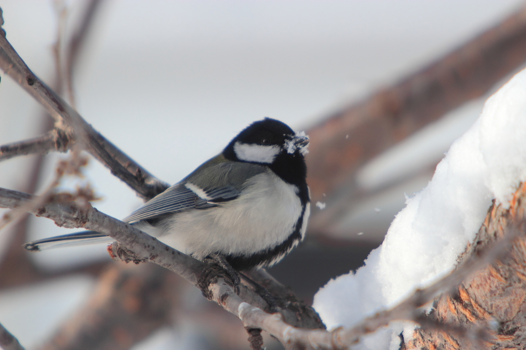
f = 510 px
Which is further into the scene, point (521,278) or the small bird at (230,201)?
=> The small bird at (230,201)
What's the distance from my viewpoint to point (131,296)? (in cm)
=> 28.0 cm
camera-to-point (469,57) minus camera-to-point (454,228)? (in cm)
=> 15.2 cm
